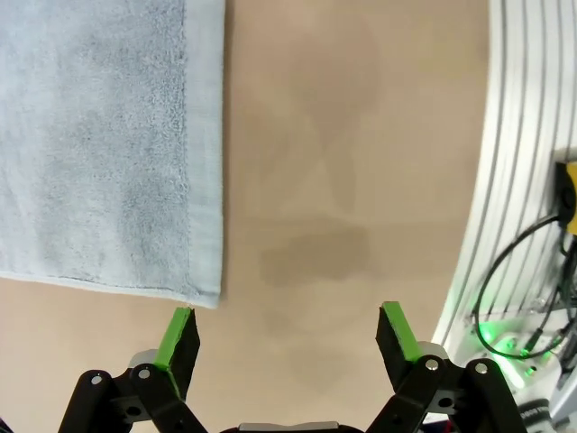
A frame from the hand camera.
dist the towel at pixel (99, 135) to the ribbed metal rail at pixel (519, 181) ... 39.0 cm
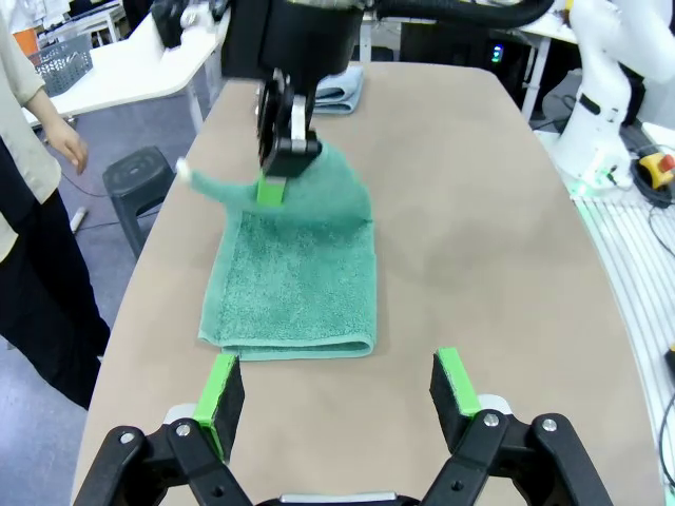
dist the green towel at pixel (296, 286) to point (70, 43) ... 122.2 cm
